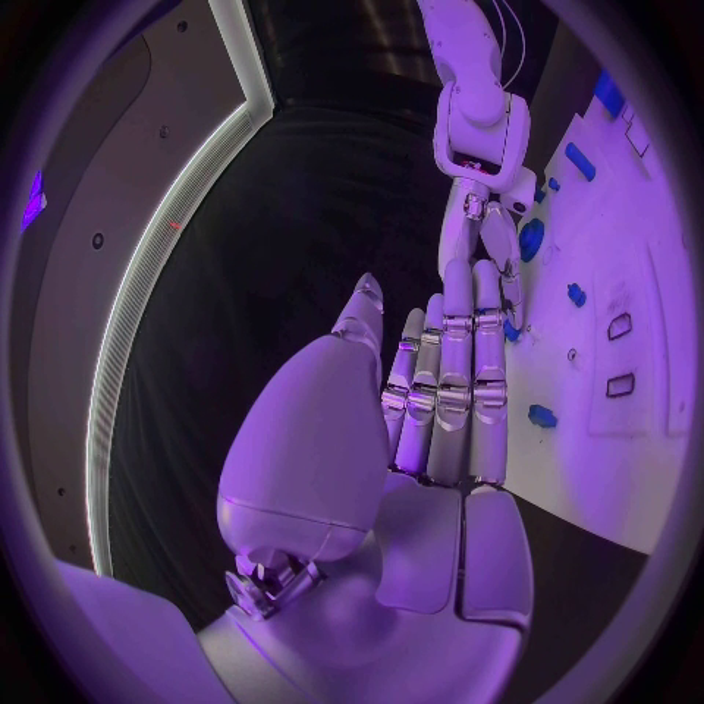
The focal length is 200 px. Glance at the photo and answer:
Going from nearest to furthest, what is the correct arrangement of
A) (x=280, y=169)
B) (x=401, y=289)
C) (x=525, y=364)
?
(x=525, y=364) < (x=401, y=289) < (x=280, y=169)

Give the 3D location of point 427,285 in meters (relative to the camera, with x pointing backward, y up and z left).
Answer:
(-0.560, 0.166, -0.216)

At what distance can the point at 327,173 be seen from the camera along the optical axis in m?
0.696

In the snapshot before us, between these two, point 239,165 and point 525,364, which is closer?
point 525,364

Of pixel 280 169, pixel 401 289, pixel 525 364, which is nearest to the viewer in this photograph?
pixel 525 364

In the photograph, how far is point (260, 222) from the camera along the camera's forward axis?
705 mm

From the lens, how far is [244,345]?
0.620 meters

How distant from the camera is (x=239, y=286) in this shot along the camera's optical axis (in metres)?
0.663

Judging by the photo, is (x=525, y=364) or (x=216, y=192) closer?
(x=525, y=364)

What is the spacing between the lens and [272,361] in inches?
23.48

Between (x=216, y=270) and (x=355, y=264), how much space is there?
610 mm

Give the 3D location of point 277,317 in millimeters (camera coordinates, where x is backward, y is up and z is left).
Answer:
(-617, 97, 254)

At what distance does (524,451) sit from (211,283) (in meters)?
1.004

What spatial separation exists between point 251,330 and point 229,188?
29.75 inches

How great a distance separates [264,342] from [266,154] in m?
0.884

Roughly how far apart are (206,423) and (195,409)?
0.072 meters

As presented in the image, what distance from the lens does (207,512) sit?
1.767ft

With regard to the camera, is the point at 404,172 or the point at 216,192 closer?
the point at 404,172

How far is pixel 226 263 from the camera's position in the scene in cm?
69.6

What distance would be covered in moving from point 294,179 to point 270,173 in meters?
0.171

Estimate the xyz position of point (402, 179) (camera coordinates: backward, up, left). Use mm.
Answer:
(-638, 538, -180)

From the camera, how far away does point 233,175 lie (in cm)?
82.3

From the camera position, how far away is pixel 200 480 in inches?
21.99
